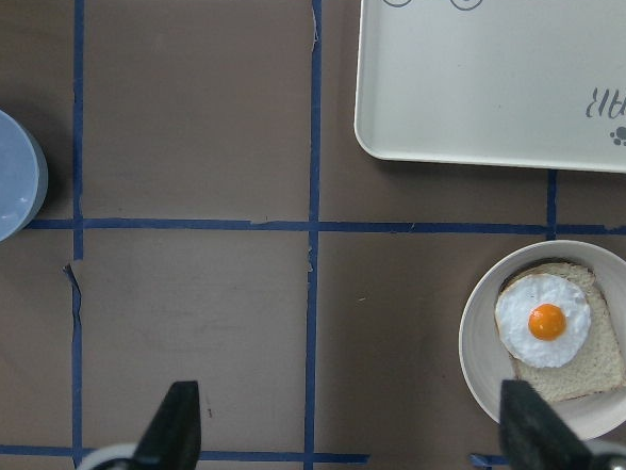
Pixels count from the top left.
1. For someone facing the lens head-on, which arm, left or right, could reach the plate @ (596, 414) without crossing their body?
left
2. Is a small rightward camera yaw a good way to centre the plate @ (596, 414)?
yes
